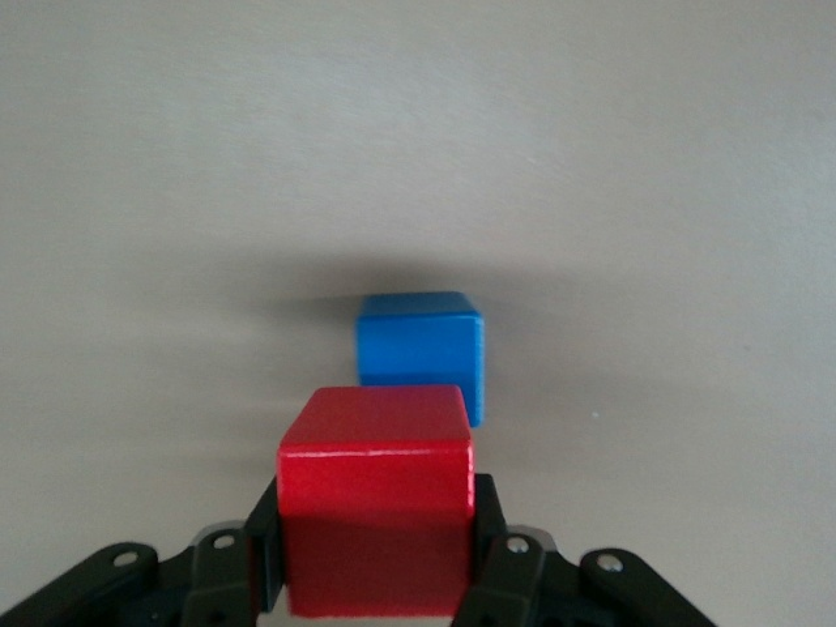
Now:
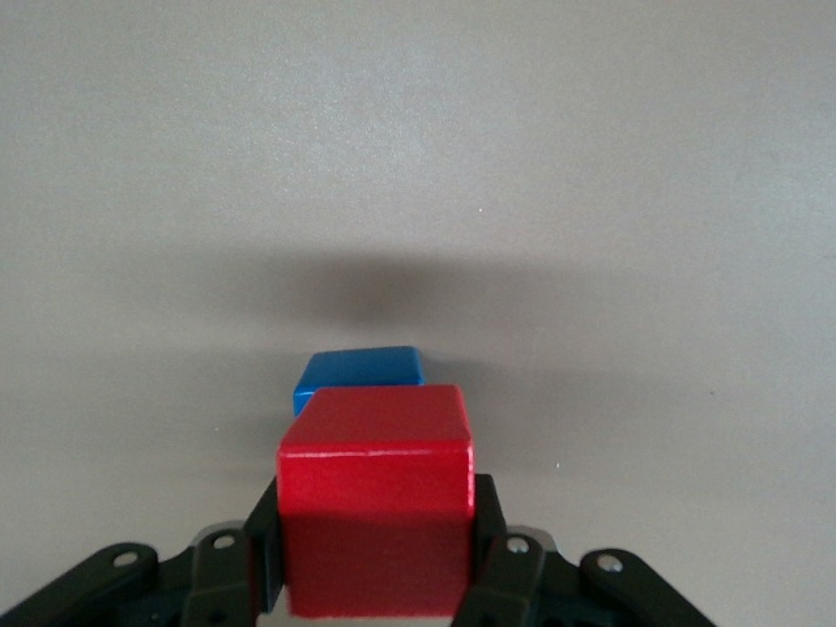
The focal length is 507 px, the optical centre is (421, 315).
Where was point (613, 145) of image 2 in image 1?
[662, 101]
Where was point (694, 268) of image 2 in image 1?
[735, 224]
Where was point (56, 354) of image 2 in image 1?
[121, 290]
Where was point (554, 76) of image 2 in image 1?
[608, 31]
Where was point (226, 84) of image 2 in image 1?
[295, 30]
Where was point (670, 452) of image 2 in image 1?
[704, 405]
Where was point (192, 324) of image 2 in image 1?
[252, 264]
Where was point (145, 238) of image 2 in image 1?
[211, 179]
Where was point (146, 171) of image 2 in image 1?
[215, 114]
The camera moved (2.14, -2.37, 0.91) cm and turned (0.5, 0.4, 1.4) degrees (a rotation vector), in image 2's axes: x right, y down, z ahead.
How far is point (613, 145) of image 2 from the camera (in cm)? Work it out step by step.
In image 1: (662, 101)
Lens distortion: small
With the camera's turn undone = (662, 101) rotated by (-0.5, -0.4, -1.4) degrees = (652, 101)
Disparity in y = 101 − 145 = -44 px
Pixels from centre = 101 − 315 = -214 px
Depth = (focal length × move down − pixels from centre × move ahead) / disparity = (507 × (-2.37) − (-214) × 0.91) / (-44) = (-1201.59 − (-194.74)) / (-44) = -1006.85 / (-44) = 22.9 cm
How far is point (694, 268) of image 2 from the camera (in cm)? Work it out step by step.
In image 1: (735, 224)
Lens distortion: small
With the camera's turn undone = (735, 224) rotated by (-0.5, -0.4, -1.4) degrees = (727, 221)
Disparity in y = 221 − 268 = -47 px
Pixels from centre = 221 − 315 = -94 px
Depth = (focal length × move down − pixels from centre × move ahead) / disparity = (507 × (-2.37) − (-94) × 0.91) / (-47) = (-1201.59 − (-85.54)) / (-47) = -1116.05 / (-47) = 23.7 cm
